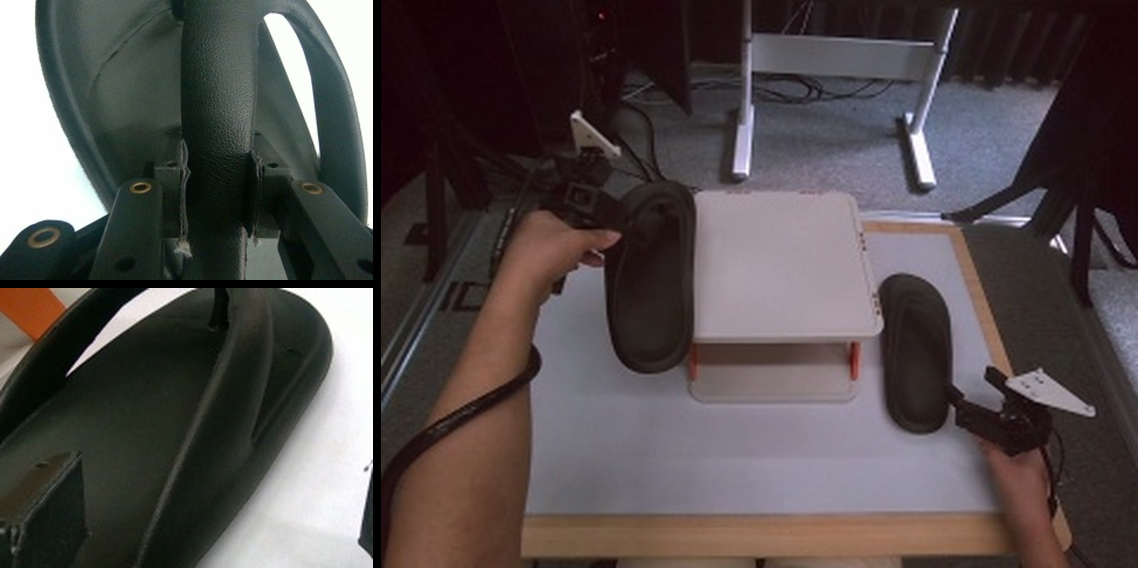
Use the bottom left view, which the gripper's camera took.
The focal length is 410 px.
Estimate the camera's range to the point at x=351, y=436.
7.6 inches
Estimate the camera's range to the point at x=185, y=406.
7.2 inches
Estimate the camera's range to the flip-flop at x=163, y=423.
6.9 inches
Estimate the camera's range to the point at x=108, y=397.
7.5 inches
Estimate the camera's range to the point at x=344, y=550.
5.7 inches
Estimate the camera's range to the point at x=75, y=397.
7.5 inches
